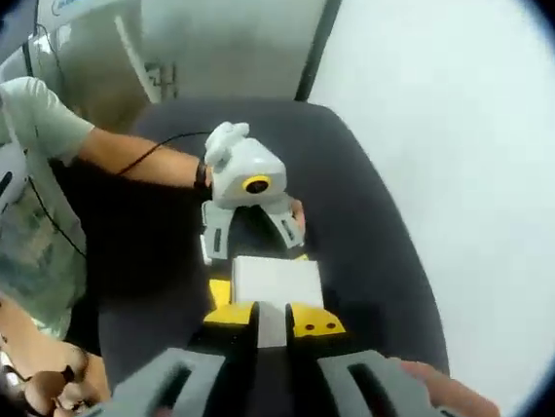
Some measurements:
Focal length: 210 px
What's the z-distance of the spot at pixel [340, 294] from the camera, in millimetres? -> 328 mm.
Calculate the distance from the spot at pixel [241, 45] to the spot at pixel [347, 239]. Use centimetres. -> 80.0 cm.
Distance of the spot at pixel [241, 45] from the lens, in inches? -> 24.5 in.
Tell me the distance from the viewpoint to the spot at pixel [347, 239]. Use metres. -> 0.398 m.
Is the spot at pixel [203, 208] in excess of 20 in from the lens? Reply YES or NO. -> NO.
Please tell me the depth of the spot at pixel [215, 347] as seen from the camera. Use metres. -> 0.064 m.
